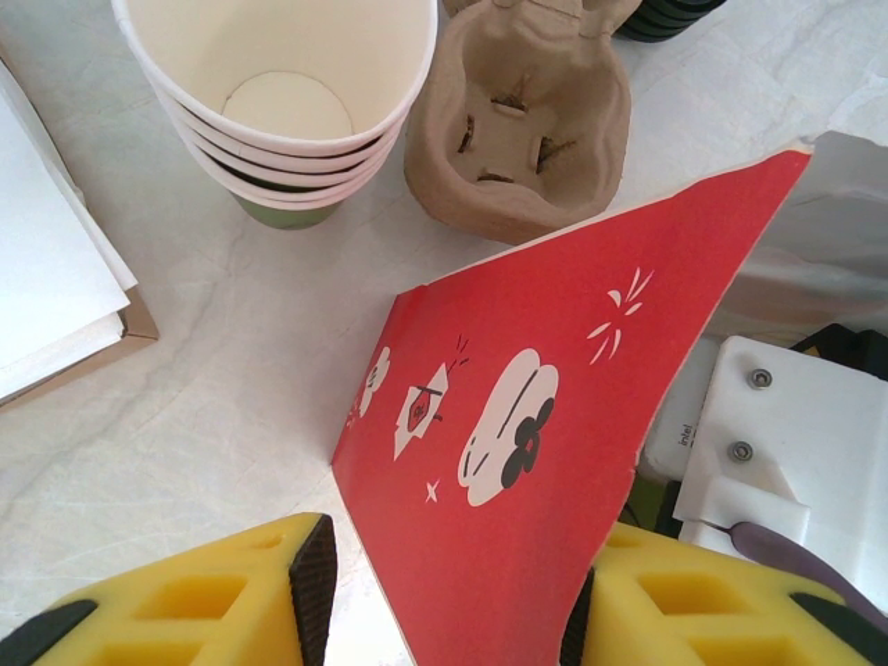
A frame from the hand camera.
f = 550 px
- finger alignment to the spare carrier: right: 1.9in, up: 1.9in
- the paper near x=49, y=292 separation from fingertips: 8.5in
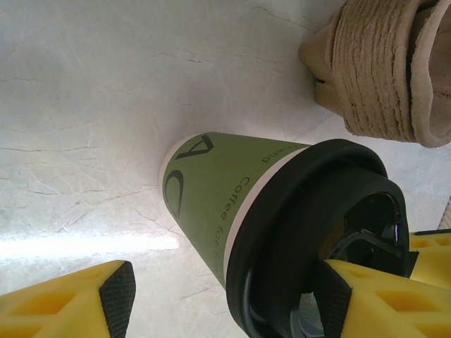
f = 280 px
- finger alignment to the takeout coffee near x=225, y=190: right: 0.0in, up: 0.7in
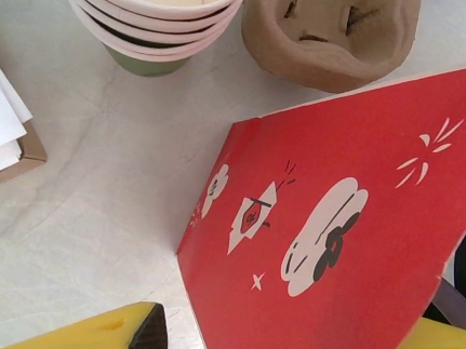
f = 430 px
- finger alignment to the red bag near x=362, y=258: right: 0.9in, up: 0.7in
